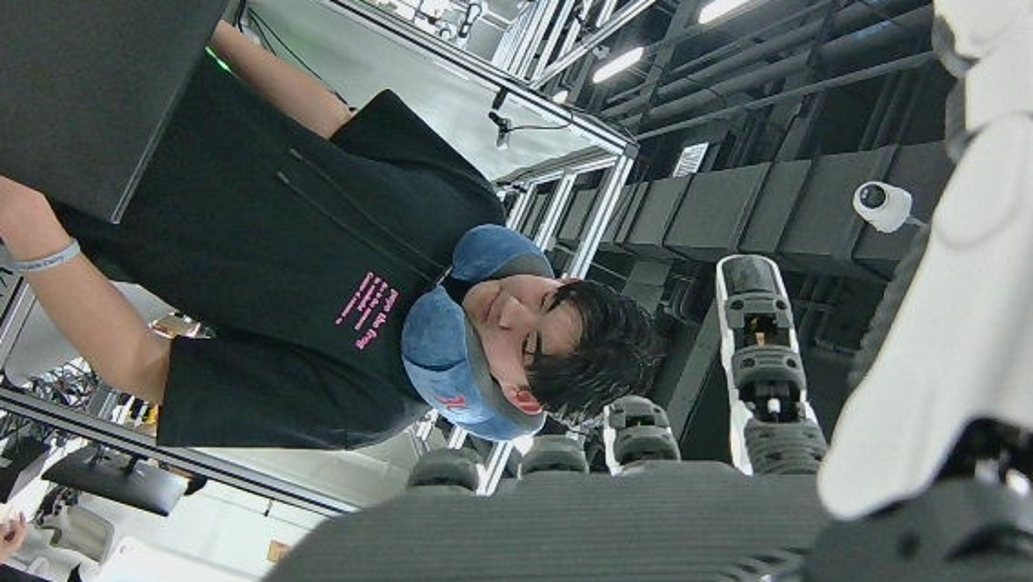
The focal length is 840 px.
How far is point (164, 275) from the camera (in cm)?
100.1
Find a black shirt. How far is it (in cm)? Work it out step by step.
Position in the image: (297, 242)
Edges: (166, 392), (422, 122)
Apparent size = sqrt((422 - 166)^2 + (392 - 122)^2) = 372 px
True size: about 46.7 cm
Depth = focal length * true size / apparent size = 840 * 46.7 / 372 = 105.5 cm
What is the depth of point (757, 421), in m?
0.180
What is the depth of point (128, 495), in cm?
222.3
